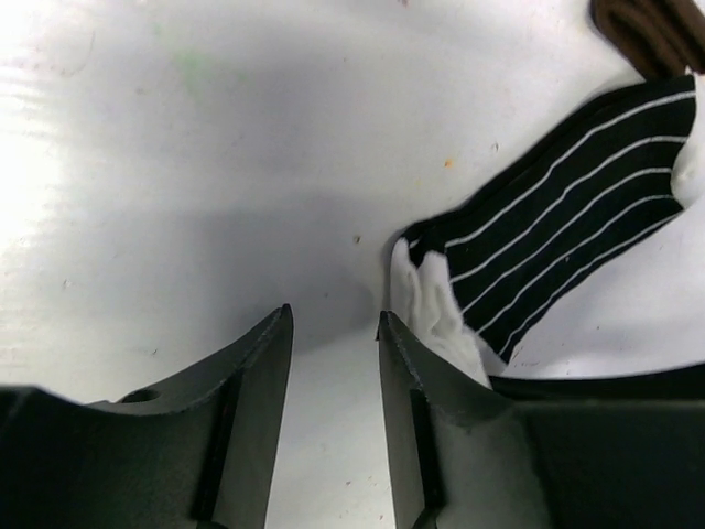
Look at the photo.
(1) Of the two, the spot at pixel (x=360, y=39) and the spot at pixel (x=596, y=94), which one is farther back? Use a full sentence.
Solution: Of the pair the spot at pixel (x=360, y=39) and the spot at pixel (x=596, y=94), the one farther out is the spot at pixel (x=596, y=94).
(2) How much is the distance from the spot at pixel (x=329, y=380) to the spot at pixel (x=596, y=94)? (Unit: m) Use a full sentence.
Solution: The distance from the spot at pixel (x=329, y=380) to the spot at pixel (x=596, y=94) is 0.157 m.
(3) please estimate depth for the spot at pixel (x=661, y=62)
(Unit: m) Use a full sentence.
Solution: Seen from the camera, the spot at pixel (x=661, y=62) lies at a depth of 0.166 m.
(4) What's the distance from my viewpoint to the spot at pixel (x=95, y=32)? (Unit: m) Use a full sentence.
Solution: The spot at pixel (x=95, y=32) lies at roughly 0.098 m from the camera.
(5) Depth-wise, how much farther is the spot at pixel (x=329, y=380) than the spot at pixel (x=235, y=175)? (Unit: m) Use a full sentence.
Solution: The depth gap between the spot at pixel (x=235, y=175) and the farther spot at pixel (x=329, y=380) is 0.048 m.
